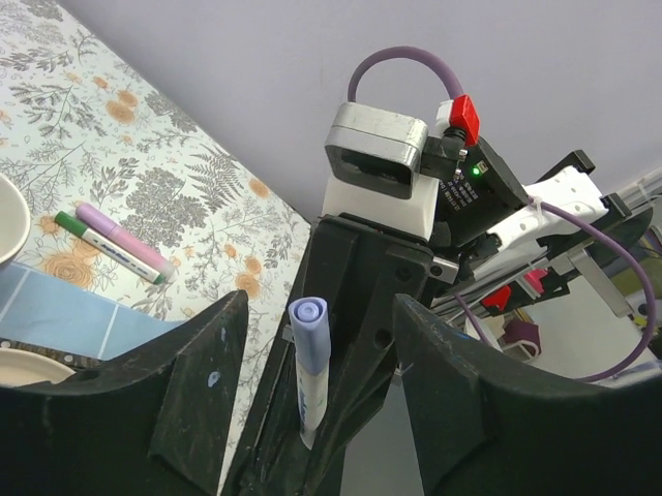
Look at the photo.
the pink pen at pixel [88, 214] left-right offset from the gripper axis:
left by 24.4 centimetres
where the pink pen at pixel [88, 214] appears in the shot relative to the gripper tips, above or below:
above
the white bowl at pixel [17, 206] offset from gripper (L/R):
left by 23.7 centimetres
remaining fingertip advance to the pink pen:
21.4 centimetres
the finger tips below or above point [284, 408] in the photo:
above
